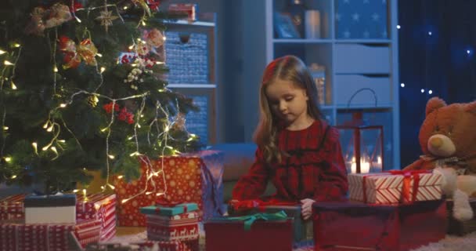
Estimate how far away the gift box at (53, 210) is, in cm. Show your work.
Edges: (24, 208), (76, 208)
Actual size ≈ 17.6 cm
Apparent size = 76 - 24 = 52 px
Focal length ≈ 710 px
Depth = focal length · actual size / apparent size = 710 · 17.6 / 52 = 240.3 cm
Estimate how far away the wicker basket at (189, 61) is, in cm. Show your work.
Edges: (185, 32), (185, 83)
Actual size ≈ 30.3 cm
Apparent size = 83 - 32 = 51 px
Depth = focal length · actual size / apparent size = 710 · 30.3 / 51 = 421.8 cm
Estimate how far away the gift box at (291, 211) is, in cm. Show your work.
Edges: (229, 202), (313, 244)
Actual size ≈ 32.5 cm
Apparent size = √((313 - 229)² + (244 - 202)²) = 94 px
Depth = focal length · actual size / apparent size = 710 · 32.5 / 94 = 245.5 cm
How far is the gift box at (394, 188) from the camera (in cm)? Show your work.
Edges: (348, 188), (441, 187)
Actual size ≈ 32.2 cm
Apparent size = √((441 - 348)² + (188 - 187)²) = 93 px
Depth = focal length · actual size / apparent size = 710 · 32.2 / 93 = 245.8 cm
